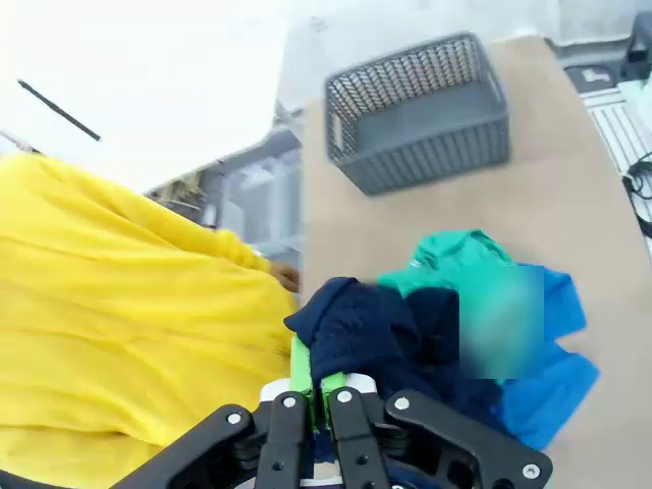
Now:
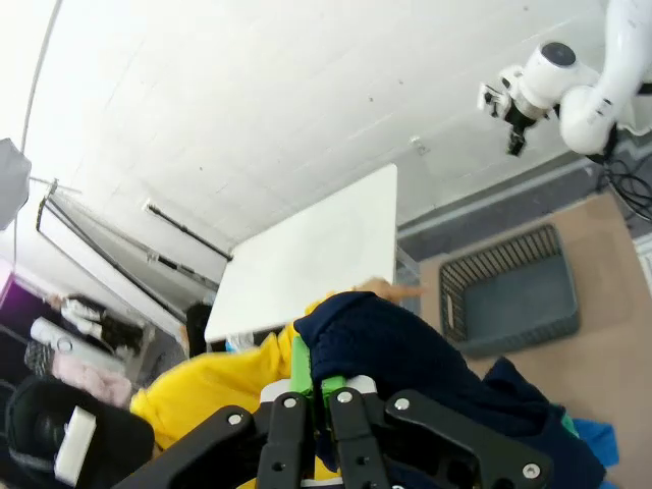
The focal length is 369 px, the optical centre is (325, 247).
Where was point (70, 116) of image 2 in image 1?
out of view
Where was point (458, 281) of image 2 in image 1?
[350, 107]
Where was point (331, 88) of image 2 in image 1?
out of view
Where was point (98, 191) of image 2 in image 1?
out of view
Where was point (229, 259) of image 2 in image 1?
[97, 138]
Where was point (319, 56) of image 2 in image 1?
out of view
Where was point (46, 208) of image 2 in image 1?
out of view
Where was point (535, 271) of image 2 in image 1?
[447, 97]
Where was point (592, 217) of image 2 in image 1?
[517, 51]
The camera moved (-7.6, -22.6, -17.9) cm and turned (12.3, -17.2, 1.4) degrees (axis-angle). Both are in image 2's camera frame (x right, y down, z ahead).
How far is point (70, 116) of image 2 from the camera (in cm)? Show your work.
Match in image 1: out of view, so can't triangulate
Estimated depth ≈ 202.4 cm
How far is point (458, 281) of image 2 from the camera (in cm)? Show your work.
Match in image 1: (350, 107)
Lens distortion: too large to triangulate
Estimated depth ≈ 89.8 cm
